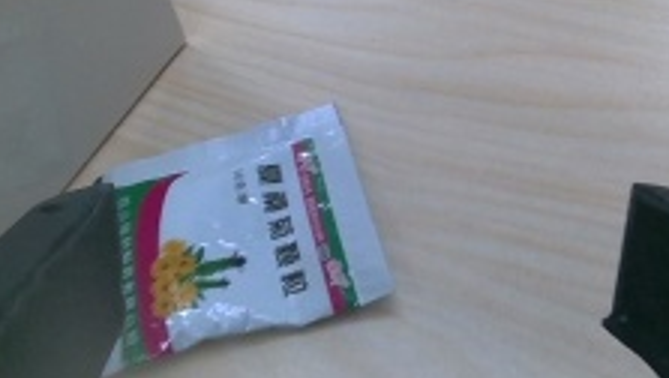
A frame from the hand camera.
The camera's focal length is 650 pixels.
Distance (the small white sachet near (256, 250), the surface at (139, 325)) (centimetres) = 4
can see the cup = no
